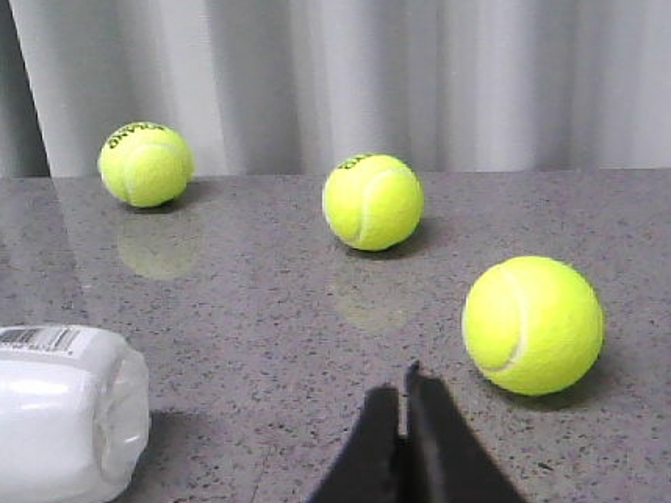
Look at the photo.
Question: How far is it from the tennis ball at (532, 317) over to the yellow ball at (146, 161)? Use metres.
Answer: Approx. 0.357 metres.

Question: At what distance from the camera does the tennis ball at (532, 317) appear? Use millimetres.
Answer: Approx. 351 millimetres.

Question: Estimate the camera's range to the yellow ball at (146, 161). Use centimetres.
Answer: Approx. 58.7 centimetres.

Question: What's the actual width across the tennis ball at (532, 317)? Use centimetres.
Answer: Approx. 6.7 centimetres.

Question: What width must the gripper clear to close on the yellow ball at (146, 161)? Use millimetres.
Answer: Approx. 70 millimetres.

